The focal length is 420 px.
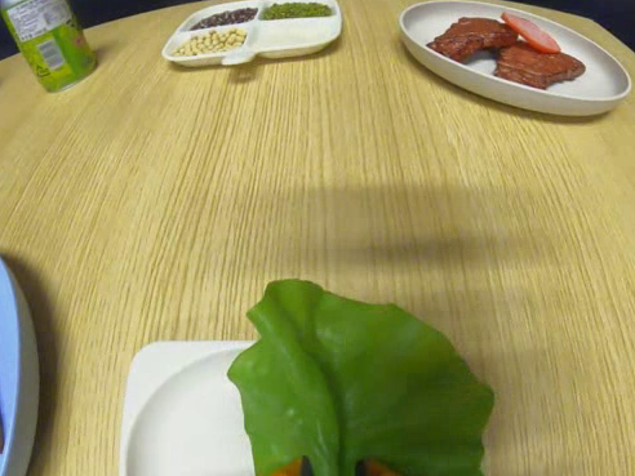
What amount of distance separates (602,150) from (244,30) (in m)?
0.321

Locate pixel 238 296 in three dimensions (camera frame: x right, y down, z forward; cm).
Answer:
(-3.8, 3.1, 19.7)

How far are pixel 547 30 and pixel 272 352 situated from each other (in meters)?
0.425

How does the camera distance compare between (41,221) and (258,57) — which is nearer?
(41,221)

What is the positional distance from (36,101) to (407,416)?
46.3 centimetres

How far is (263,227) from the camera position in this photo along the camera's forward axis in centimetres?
22.2

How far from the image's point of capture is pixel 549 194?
22.4 centimetres

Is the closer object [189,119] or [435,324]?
[435,324]

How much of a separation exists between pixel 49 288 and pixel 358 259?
0.577 feet

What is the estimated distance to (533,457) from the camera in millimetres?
136

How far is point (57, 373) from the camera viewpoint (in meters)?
0.175

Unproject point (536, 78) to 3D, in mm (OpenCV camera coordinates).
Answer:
(158, -144, 267)

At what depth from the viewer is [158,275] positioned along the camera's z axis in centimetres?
20.8

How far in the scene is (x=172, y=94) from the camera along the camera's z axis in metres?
0.315

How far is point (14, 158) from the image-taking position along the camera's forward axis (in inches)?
11.60

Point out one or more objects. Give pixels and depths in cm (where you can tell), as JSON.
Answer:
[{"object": "green lettuce leaf", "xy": [358, 391], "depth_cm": 13.8}, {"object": "green-labelled bottle", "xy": [48, 23]}, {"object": "white square tray", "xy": [172, 435], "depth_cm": 15.1}, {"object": "round wooden table", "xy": [532, 268], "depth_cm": 19.3}]

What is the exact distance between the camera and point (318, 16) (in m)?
0.361
